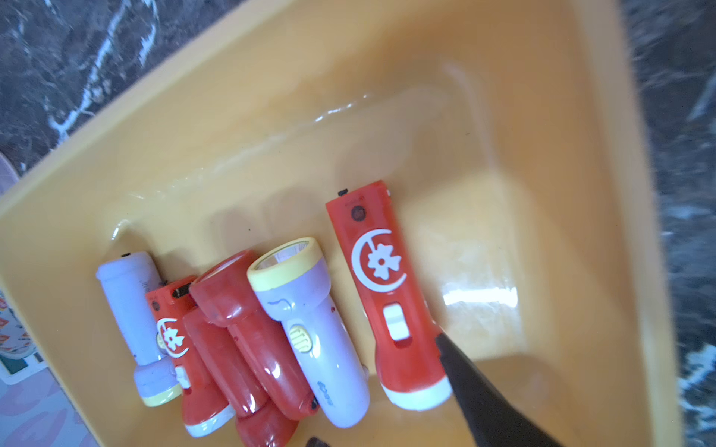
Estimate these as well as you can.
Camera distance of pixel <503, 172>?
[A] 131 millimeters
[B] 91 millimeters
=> [A]
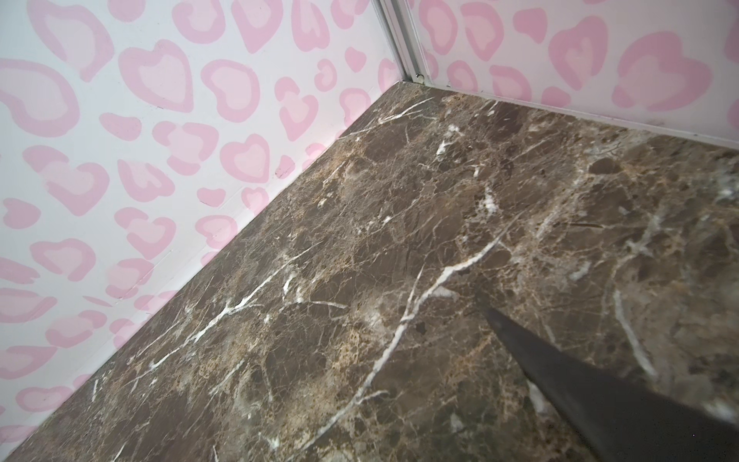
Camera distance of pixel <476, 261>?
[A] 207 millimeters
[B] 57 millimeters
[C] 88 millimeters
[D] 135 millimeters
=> [A]
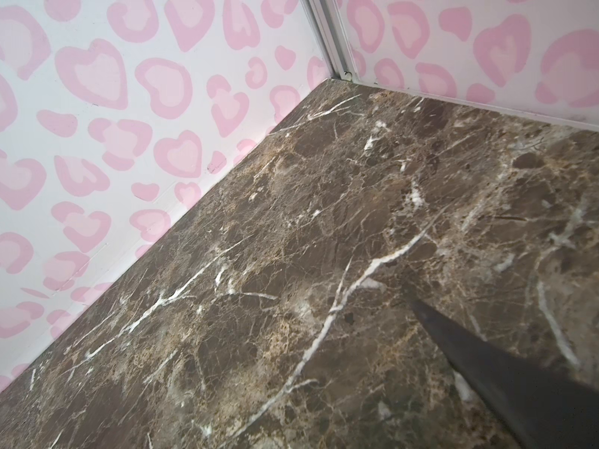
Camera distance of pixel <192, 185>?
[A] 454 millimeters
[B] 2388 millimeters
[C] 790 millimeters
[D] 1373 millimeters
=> [A]
